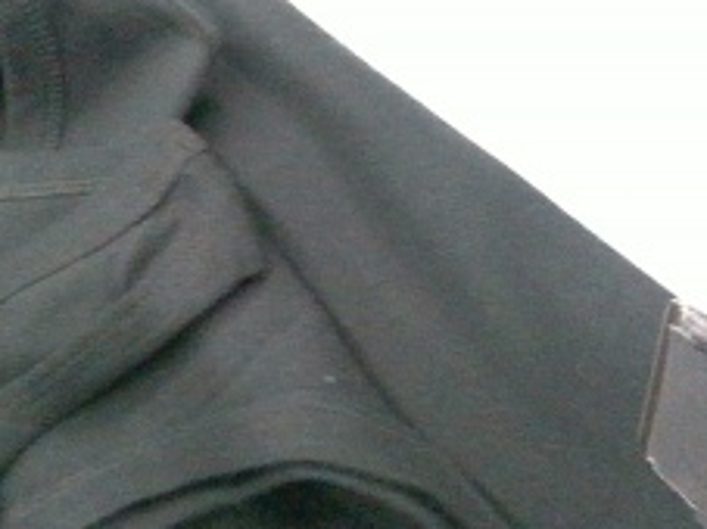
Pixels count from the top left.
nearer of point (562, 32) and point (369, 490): point (369, 490)
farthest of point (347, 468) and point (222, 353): point (222, 353)
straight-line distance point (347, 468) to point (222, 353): 4.2 cm
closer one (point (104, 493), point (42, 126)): point (104, 493)
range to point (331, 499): 16.0 cm
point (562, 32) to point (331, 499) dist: 17.8 cm
